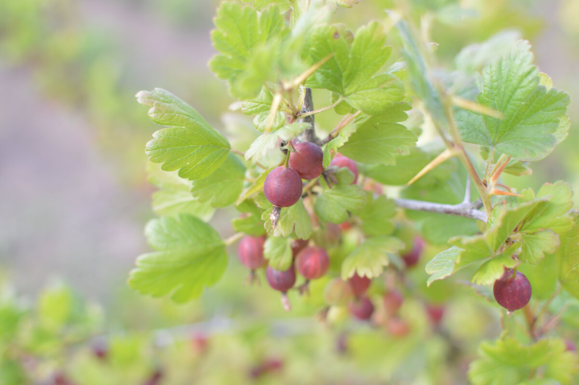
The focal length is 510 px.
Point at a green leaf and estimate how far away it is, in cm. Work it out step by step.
Location: (515, 109)
Endpoints: (514, 157), (518, 41)
Size in the image = sqrt((518 - 514)^2 + (157 - 41)^2) = 116 px
True size: about 4.1 cm
Distance from the camera = focal length * true size / size in the image = 510 * 4.1 / 116 = 18.0 cm
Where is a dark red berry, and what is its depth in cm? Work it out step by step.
Location: (512, 290)
Endpoints: (507, 269), (517, 309)
Size in the image = sqrt((517 - 507)^2 + (309 - 269)^2) = 41 px
True size: about 1.4 cm
Distance from the camera = focal length * true size / size in the image = 510 * 1.4 / 41 = 17.4 cm
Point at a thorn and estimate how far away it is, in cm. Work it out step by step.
Location: (434, 164)
Endpoints: (406, 185), (455, 148)
Size in the image = sqrt((455 - 406)^2 + (185 - 148)^2) = 61 px
True size: about 2.0 cm
Distance from the camera = focal length * true size / size in the image = 510 * 2.0 / 61 = 16.7 cm
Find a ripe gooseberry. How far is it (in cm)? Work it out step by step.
Location: (281, 282)
Endpoints: (270, 266), (290, 309)
Size in the image = sqrt((290 - 270)^2 + (309 - 266)^2) = 47 px
True size: about 1.9 cm
Distance from the camera = focal length * true size / size in the image = 510 * 1.9 / 47 = 20.6 cm
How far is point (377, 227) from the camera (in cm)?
21.8
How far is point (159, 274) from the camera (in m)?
0.219
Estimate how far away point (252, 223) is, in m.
0.205
